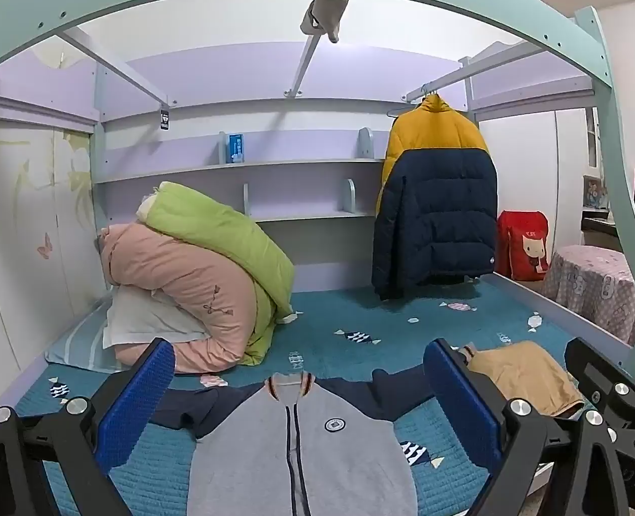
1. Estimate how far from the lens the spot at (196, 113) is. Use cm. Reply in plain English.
The estimated depth of the spot at (196, 113) from the camera is 122.5 centimeters.
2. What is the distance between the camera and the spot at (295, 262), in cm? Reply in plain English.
The spot at (295, 262) is at a depth of 149.5 centimeters.
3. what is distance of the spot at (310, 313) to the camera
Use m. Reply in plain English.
The z-distance from the camera to the spot at (310, 313) is 1.312 meters.
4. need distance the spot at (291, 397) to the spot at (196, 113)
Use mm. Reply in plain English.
The direct distance between the spot at (291, 397) and the spot at (196, 113) works out to 1224 millimeters.
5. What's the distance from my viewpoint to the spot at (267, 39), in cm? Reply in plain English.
Seen from the camera, the spot at (267, 39) lies at a depth of 117.6 centimeters.
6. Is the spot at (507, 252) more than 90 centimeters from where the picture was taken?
yep
